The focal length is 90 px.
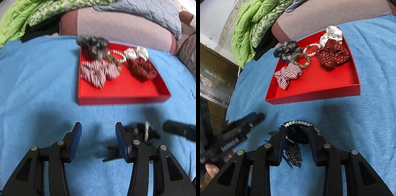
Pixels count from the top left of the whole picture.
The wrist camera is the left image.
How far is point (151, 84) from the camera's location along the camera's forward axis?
0.248m

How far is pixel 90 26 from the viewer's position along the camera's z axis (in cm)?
35.7

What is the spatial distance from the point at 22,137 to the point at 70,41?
39.8 cm

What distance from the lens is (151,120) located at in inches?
7.24

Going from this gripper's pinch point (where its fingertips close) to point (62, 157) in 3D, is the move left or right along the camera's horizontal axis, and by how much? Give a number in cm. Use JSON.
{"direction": "left", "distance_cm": 3.1}

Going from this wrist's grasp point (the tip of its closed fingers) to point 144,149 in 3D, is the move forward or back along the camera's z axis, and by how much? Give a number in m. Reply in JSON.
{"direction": "back", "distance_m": 0.067}

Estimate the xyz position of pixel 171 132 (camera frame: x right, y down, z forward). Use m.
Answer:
(0.109, 0.050, 0.097)

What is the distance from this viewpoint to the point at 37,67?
0.228 meters

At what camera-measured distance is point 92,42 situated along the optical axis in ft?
0.744

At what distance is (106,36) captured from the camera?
0.403m

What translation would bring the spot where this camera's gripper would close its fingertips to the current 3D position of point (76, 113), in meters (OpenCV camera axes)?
(-0.042, -0.009, 0.043)

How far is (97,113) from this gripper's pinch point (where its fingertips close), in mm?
51

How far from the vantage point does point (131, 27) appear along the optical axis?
0.365 meters

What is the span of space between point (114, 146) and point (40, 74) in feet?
0.828

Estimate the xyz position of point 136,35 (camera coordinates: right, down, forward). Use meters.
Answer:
(0.210, -0.353, 0.396)

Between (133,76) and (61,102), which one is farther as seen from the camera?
(133,76)

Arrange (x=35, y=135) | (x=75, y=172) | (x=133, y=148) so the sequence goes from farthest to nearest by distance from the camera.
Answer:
(x=35, y=135) → (x=75, y=172) → (x=133, y=148)

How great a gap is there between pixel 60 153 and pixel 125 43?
54.1 centimetres

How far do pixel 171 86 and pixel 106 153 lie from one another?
0.319m

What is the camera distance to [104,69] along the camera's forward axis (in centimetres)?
20.8

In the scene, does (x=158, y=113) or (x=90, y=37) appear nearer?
(x=158, y=113)

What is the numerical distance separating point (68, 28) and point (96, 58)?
303 mm

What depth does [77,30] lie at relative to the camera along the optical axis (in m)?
0.364

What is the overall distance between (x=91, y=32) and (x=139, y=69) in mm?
328

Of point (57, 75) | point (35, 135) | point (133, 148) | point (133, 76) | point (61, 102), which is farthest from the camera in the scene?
point (133, 76)

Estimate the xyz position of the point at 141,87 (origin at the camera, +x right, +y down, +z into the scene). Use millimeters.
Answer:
(119, -30, 234)

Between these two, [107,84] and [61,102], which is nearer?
[61,102]
